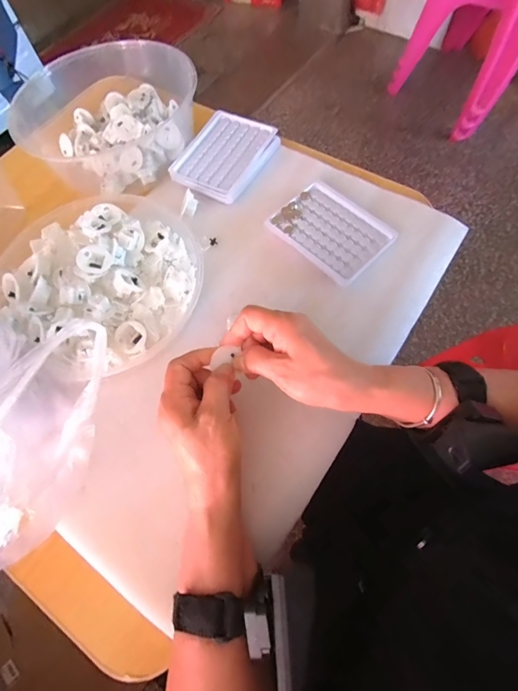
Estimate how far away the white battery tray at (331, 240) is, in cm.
41.4
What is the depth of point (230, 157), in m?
0.458
